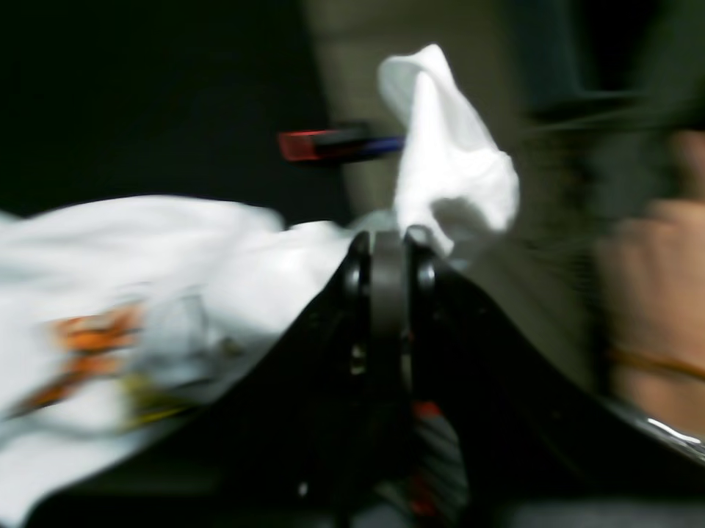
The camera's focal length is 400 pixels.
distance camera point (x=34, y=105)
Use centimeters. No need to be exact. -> 36 centimeters
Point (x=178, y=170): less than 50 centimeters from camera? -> yes
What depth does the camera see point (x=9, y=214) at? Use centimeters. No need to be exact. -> 35 centimeters
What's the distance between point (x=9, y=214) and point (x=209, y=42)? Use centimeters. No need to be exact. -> 23 centimeters
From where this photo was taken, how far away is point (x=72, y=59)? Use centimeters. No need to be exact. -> 37 centimeters
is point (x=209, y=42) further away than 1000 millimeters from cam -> no
